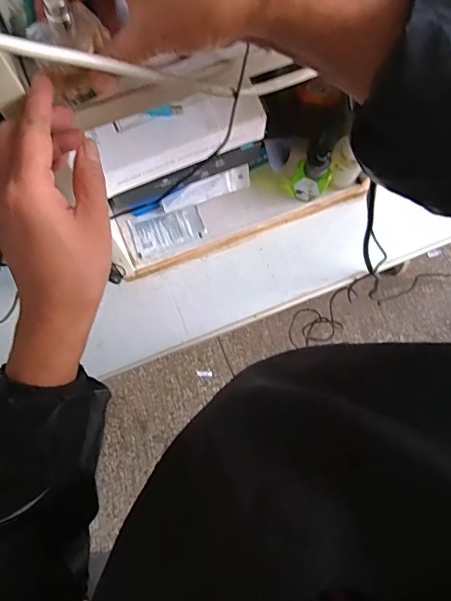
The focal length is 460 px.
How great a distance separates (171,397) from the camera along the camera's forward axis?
4.419 ft

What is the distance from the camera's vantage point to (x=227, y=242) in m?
0.673

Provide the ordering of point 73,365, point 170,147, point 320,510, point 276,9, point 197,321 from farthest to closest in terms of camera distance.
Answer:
point 197,321 → point 170,147 → point 73,365 → point 276,9 → point 320,510

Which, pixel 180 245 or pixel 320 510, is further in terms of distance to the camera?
pixel 180 245

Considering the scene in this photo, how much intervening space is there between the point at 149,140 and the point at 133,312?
240mm

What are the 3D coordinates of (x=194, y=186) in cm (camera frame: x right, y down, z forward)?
(-4.2, -15.6, 63.6)

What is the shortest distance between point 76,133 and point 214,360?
1093mm

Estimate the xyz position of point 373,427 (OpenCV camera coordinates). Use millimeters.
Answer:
(68, 59, 214)

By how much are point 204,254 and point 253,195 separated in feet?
0.375

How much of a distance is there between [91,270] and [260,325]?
3.711 feet

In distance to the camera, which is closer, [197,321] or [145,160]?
[145,160]

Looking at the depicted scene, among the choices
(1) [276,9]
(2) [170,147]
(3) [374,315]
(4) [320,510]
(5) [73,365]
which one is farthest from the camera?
(3) [374,315]

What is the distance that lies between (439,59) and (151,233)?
0.484m

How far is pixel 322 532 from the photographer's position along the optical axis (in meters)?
0.192

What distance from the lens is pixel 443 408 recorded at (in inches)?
8.20

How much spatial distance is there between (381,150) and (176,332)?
44.6 centimetres

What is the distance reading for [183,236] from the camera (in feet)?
2.138

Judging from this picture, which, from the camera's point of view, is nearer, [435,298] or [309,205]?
[309,205]

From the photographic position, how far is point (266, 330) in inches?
54.61

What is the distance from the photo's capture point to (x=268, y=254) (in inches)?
26.51

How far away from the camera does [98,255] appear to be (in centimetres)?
27.7

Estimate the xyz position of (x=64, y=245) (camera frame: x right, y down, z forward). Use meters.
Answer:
(-0.090, -0.030, 0.258)

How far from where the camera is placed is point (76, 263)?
264 millimetres
